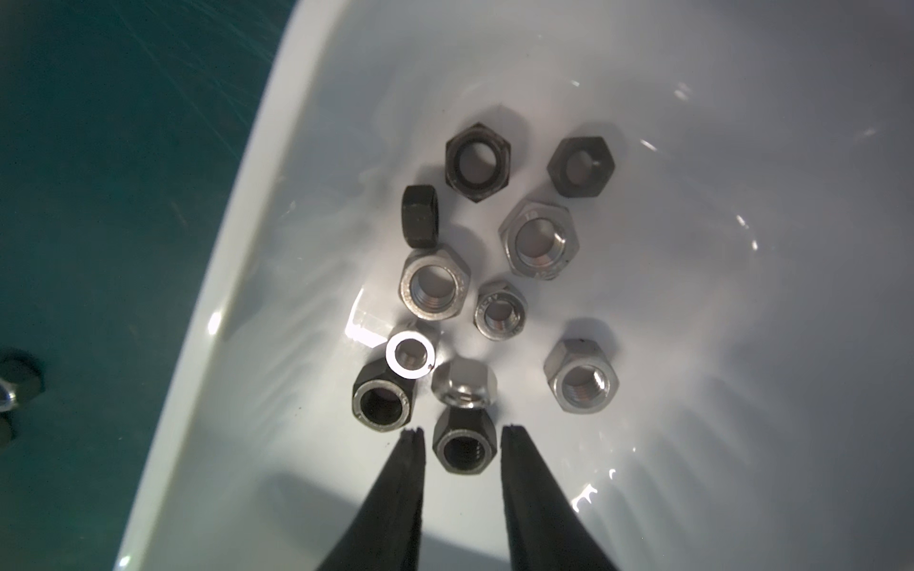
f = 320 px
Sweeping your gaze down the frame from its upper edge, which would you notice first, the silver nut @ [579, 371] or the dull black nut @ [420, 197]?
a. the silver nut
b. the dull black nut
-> b
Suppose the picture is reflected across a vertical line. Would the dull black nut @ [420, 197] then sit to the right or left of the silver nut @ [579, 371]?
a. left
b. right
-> b
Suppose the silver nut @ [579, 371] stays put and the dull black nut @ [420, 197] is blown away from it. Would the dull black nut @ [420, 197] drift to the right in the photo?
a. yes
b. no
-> b
